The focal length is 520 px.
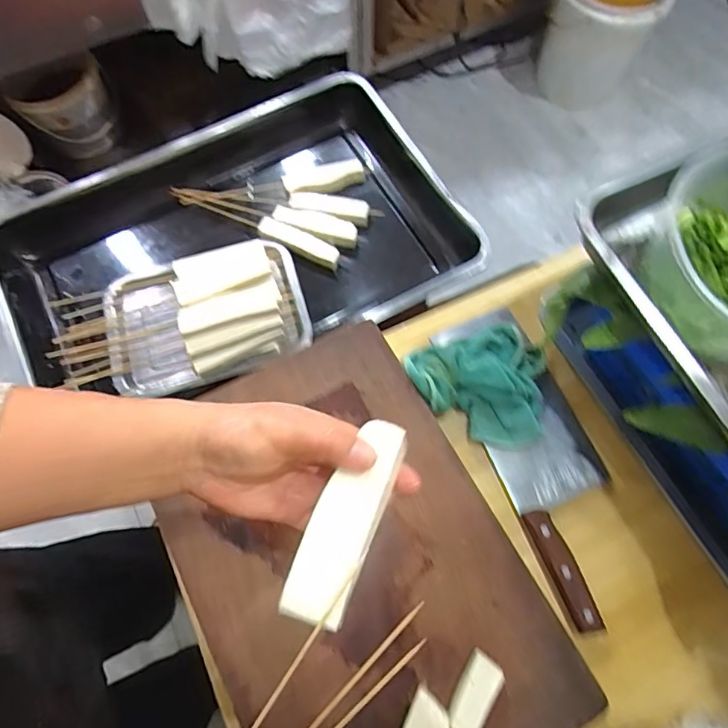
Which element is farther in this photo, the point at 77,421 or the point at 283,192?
the point at 283,192

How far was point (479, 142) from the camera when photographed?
1.735m

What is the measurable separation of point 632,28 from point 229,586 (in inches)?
65.55

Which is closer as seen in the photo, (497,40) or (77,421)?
(77,421)

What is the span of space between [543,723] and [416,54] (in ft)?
5.489

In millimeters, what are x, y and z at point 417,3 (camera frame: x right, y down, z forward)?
(163, -1102, 1582)

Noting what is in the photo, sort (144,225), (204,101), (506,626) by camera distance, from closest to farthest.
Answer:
1. (506,626)
2. (144,225)
3. (204,101)

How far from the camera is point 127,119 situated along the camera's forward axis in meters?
1.362

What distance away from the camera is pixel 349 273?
29.10 inches

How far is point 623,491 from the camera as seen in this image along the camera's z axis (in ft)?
1.861

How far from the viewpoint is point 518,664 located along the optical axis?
0.477 meters

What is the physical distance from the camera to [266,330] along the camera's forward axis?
64.7 centimetres

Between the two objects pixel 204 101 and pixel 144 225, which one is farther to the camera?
pixel 204 101

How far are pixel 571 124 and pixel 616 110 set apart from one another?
0.422ft

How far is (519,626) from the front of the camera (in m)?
0.488

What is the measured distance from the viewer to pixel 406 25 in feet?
5.322

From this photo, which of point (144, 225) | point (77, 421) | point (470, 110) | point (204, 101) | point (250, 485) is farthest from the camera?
point (470, 110)

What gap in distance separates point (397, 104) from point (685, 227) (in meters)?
1.531

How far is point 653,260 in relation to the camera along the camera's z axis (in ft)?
1.377

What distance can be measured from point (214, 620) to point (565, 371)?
46.6 cm

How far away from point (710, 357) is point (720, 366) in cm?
1.0

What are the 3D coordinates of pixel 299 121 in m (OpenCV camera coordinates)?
(-0.100, -0.377, 0.803)

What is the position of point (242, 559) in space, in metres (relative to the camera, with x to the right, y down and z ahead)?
(-0.123, 0.197, 0.523)
